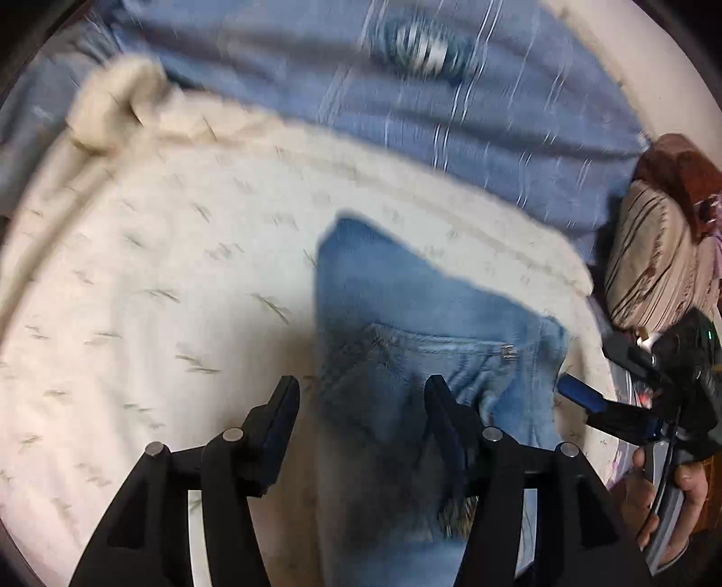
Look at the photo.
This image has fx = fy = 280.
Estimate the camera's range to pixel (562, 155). 32.7 cm
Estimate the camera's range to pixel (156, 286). 13.4 cm
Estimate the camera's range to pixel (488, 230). 30.3 cm
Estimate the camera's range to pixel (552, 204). 37.5 cm
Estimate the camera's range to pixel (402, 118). 28.6 cm
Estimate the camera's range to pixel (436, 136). 30.3 cm
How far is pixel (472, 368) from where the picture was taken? 11.4 cm
